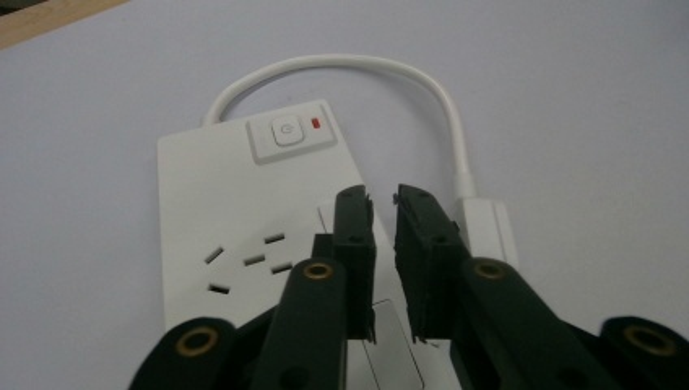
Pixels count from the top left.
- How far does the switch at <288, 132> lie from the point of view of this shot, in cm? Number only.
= 16.4
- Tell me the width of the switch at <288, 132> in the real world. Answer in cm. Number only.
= 1.3
